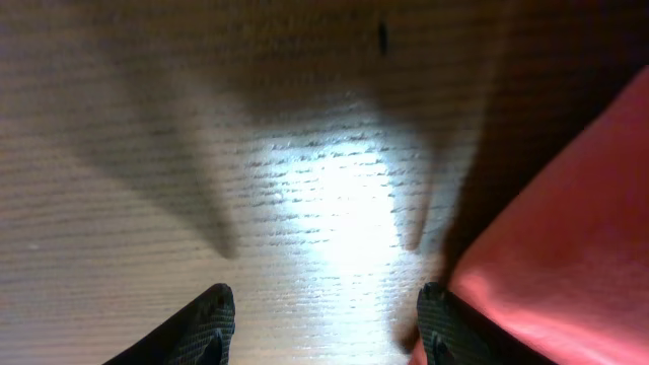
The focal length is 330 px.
Of the spot at pixel x=500, y=245 and the spot at pixel x=237, y=289, the camera is closer to the spot at pixel x=500, y=245.
Of the spot at pixel x=8, y=68 and the spot at pixel x=82, y=215, the camera is closer to the spot at pixel x=8, y=68.
Relative to the camera, the spot at pixel x=185, y=193 sits at a depth of 0.087 meters.
Measured point to point, the spot at pixel x=250, y=160 and the spot at pixel x=500, y=245 are 0.071 meters apart.
